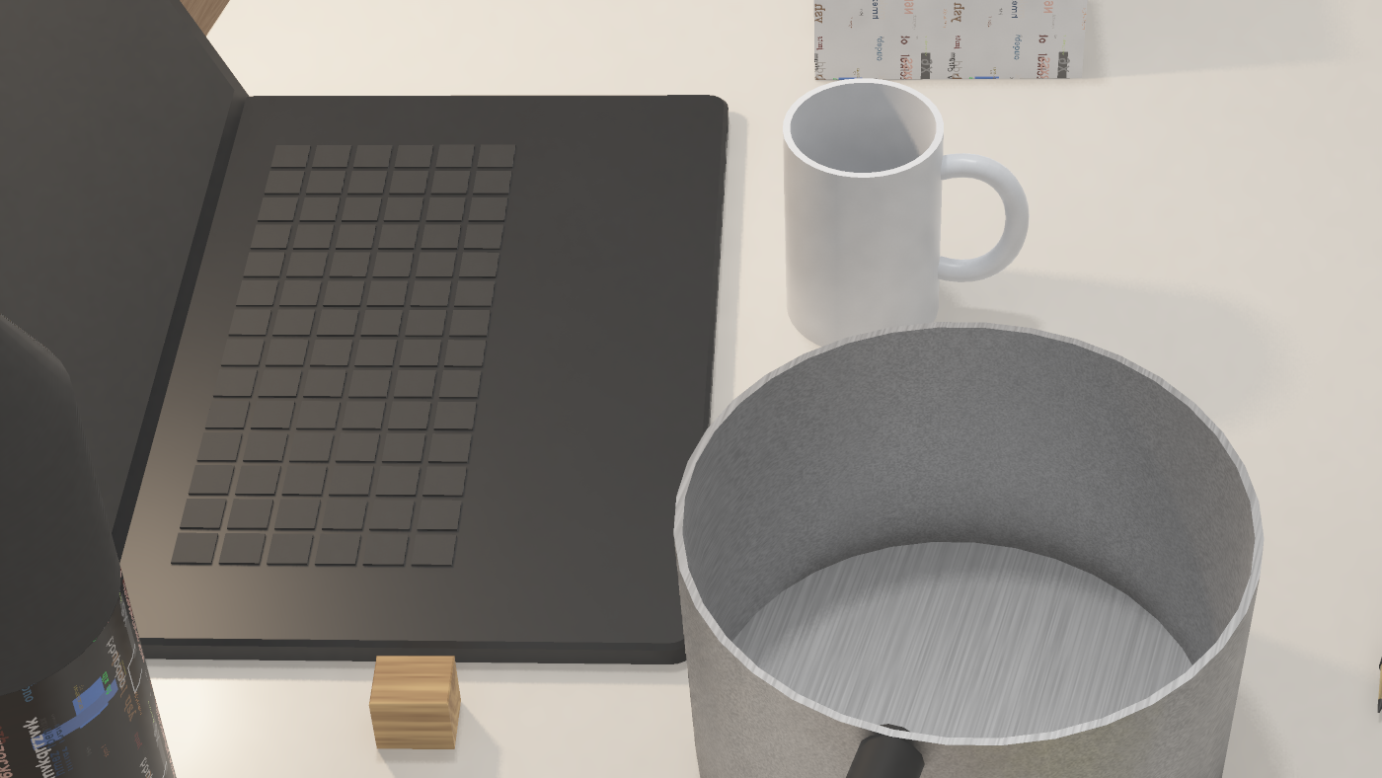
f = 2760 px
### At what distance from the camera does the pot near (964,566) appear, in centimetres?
Estimated at 107.6 cm.

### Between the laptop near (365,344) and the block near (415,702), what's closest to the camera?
The block.

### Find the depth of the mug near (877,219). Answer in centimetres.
It's 112.1 cm away.

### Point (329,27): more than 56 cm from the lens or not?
yes

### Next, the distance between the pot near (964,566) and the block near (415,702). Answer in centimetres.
Around 22.3 cm.

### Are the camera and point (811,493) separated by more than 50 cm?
yes

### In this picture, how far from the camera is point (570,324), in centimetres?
Point (570,324) sits about 117.6 cm away.

